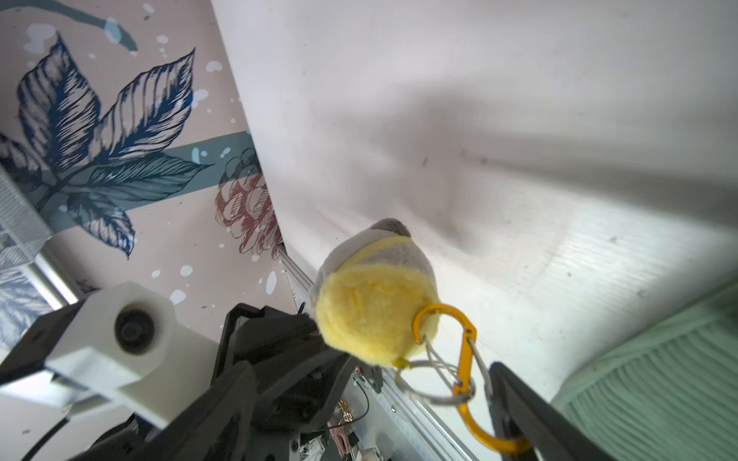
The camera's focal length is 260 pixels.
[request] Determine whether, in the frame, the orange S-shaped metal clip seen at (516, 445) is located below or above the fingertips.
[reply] below
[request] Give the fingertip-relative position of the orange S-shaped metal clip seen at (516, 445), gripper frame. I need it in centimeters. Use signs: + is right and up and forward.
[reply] [+4.5, -0.3, -1.9]
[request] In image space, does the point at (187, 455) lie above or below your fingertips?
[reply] below
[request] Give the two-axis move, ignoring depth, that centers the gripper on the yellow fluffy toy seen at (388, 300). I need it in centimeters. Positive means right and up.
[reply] [+0.6, +2.3]
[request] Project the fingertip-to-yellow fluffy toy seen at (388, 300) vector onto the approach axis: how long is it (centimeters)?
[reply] 1.2
